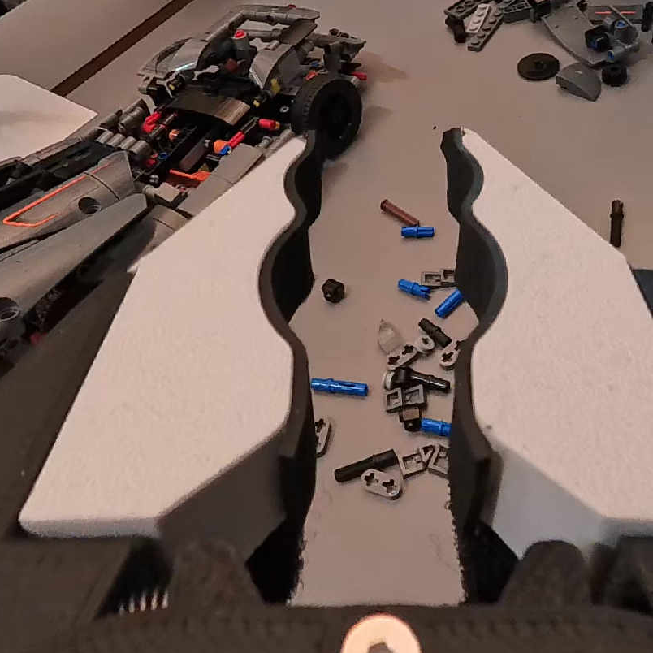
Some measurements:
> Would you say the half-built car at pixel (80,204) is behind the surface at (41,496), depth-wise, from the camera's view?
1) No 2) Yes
2
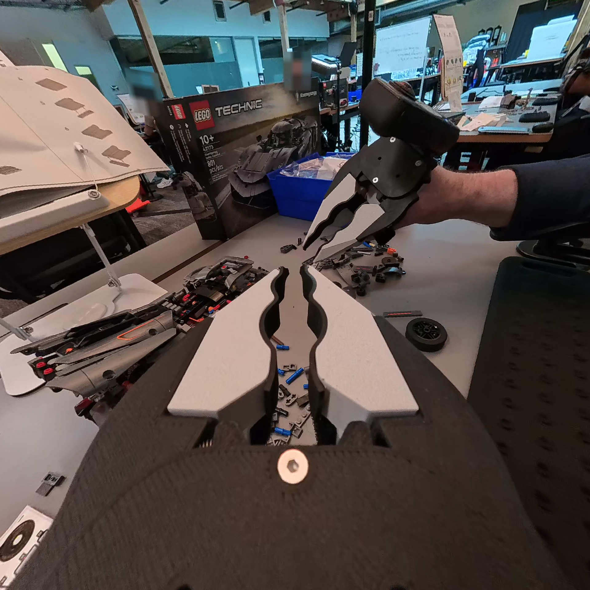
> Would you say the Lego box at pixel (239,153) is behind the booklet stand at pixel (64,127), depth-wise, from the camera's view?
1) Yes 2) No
1
